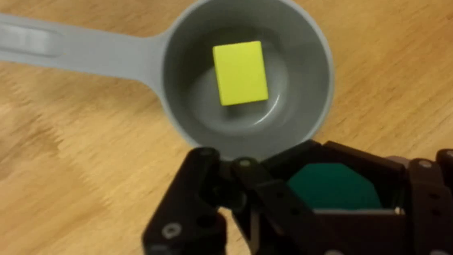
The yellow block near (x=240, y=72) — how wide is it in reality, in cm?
2.7
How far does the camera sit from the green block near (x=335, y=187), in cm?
10.6
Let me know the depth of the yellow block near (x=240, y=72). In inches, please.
6.4
